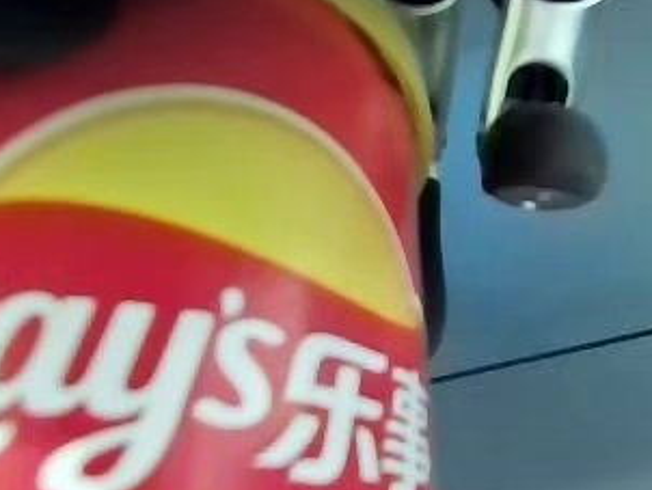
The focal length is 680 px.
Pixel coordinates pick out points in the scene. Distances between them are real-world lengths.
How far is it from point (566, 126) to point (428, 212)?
0.109 ft

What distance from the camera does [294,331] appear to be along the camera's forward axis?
0.189ft

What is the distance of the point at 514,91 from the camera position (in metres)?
0.120

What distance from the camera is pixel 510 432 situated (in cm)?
21.6

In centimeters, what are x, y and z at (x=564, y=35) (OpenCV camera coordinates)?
(4.0, -3.5, 11.5)

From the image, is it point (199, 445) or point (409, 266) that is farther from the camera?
point (409, 266)

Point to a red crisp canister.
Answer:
(124,428)

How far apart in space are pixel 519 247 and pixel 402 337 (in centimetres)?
17.1

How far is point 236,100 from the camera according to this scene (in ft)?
0.208

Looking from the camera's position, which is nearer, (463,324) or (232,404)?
(232,404)

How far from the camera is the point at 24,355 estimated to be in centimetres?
5.1

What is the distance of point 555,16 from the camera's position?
11.3 centimetres

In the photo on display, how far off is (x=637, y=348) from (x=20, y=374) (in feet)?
0.645

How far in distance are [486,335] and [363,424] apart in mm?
175

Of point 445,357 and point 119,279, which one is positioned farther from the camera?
point 445,357

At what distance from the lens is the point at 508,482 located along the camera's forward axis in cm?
21.3

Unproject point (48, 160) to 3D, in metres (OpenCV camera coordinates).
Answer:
(-0.023, -0.007, 0.057)

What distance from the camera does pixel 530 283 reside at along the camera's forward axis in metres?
0.223
